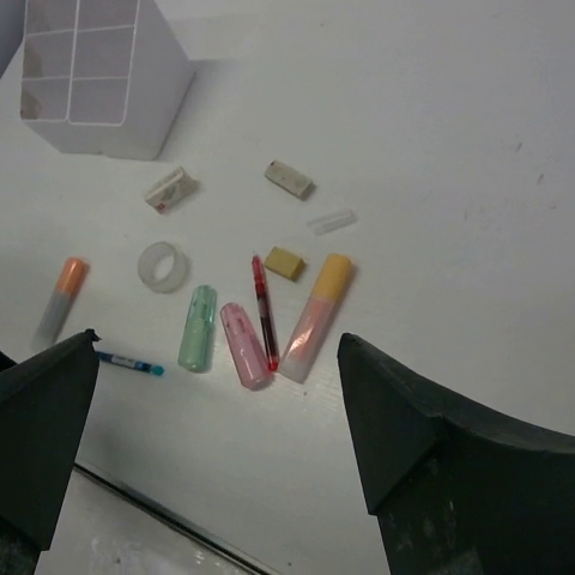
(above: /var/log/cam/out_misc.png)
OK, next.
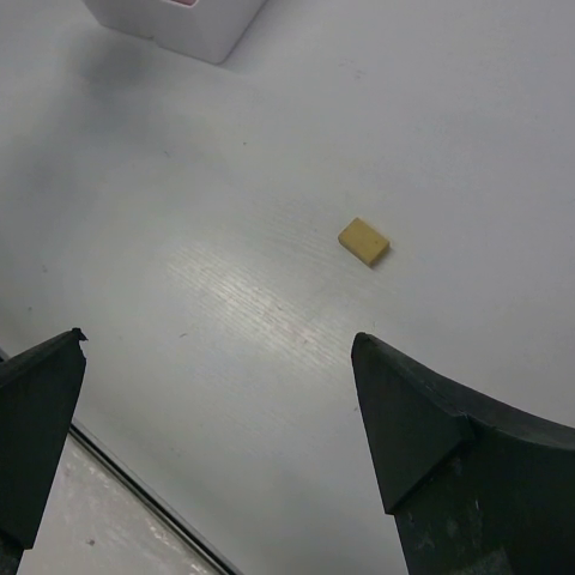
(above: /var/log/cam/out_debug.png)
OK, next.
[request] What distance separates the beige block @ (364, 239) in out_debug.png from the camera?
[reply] Approx. 34.8 centimeters.
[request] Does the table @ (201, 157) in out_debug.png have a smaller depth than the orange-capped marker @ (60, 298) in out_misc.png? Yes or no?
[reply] Yes.
